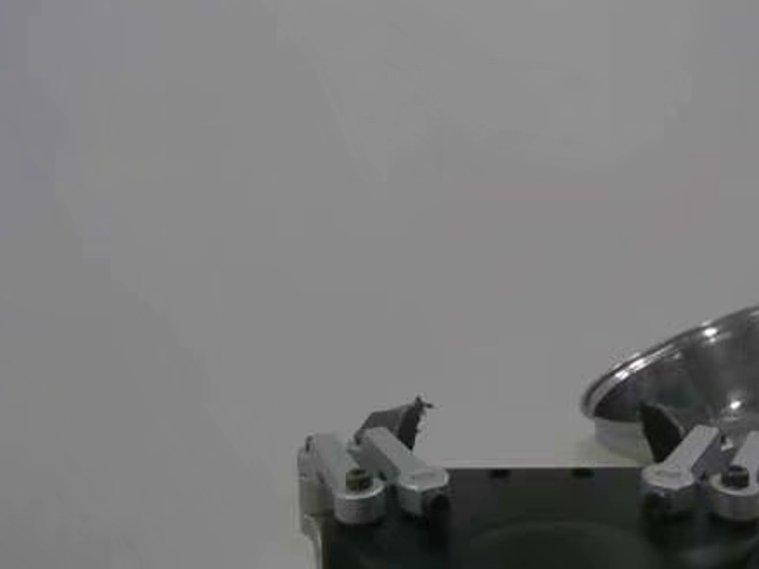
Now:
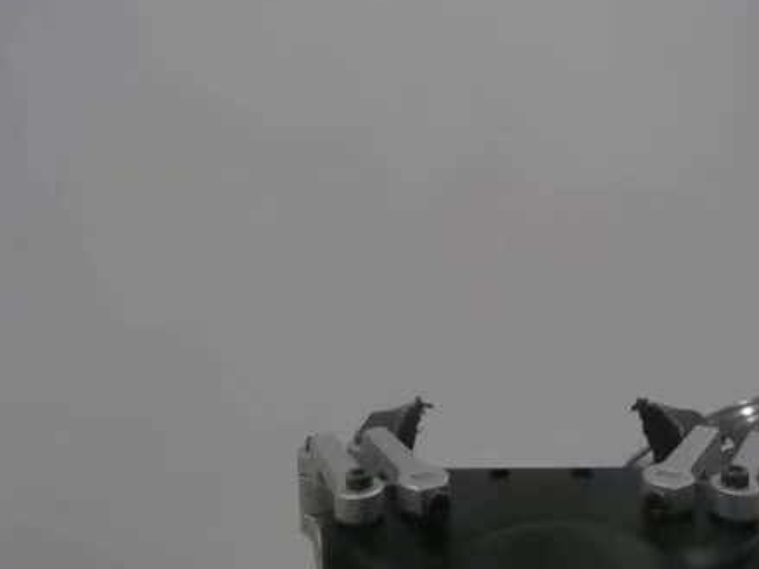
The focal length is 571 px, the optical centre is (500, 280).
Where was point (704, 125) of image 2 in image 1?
[654, 61]
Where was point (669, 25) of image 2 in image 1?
out of view
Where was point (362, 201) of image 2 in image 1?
[307, 152]
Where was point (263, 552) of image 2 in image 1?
[231, 518]
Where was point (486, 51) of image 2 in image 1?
out of view
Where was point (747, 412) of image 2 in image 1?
[710, 333]
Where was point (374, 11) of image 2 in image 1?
out of view
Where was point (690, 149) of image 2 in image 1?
[642, 86]
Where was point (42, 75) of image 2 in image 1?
out of view
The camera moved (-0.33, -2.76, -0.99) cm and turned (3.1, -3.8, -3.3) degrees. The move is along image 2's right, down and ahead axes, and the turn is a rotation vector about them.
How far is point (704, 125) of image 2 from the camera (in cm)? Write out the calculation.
Same point in image 1: (654, 61)
Lens distortion: small
Corrected for the turn = (654, 61) rotated by (-3.1, 3.8, 3.3) degrees = (704, 102)
Parallax in y = 102 - 125 = -23 px
Pixels from centre = 102 - 280 = -178 px
Depth = (focal length × move down - pixels from centre × move ahead) / parallax = (571 × (-2.76) - (-178) × (-0.99)) / (-23) = (-1575.96 - 176.22) / (-23) = -1752.18 / (-23) = 76.2 cm
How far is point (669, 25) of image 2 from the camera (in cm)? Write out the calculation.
Same point in image 1: out of view, so can't triangulate
Depth by eye ≈ 75.9 cm
